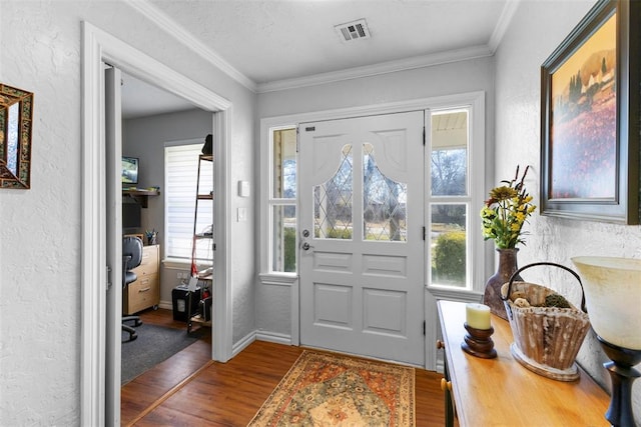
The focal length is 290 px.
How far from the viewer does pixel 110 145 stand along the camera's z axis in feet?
5.11

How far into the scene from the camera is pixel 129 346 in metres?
2.68

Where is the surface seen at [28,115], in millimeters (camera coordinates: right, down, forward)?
(-1196, -402, 1197)

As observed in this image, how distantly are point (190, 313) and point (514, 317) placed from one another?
3033 millimetres

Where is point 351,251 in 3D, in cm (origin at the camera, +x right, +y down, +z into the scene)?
(27, 33, 254)

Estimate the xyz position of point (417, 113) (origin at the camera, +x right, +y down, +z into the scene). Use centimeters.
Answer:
(77, -80, 233)

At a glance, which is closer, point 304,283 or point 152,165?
point 304,283

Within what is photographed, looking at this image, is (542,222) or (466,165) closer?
(542,222)

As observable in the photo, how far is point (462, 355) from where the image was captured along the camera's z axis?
3.23 feet

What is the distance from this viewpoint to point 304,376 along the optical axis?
2203 millimetres

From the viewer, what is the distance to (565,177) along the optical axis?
1.04 metres

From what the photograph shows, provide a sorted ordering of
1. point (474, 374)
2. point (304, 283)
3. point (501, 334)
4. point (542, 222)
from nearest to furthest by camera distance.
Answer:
point (474, 374) → point (501, 334) → point (542, 222) → point (304, 283)

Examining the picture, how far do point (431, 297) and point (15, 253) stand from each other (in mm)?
2443

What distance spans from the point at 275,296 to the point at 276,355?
1.66ft

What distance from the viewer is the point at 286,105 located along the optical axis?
2729 mm

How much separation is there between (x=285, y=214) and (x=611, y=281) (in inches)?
95.6

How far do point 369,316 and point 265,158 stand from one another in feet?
5.63

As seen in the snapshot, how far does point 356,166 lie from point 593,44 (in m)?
1.71

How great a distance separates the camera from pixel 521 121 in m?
1.57

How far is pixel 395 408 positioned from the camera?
6.09 ft

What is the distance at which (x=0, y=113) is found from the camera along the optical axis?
1113 mm

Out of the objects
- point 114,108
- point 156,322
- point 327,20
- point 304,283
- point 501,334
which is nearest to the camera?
point 501,334

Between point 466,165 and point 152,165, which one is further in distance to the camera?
point 152,165
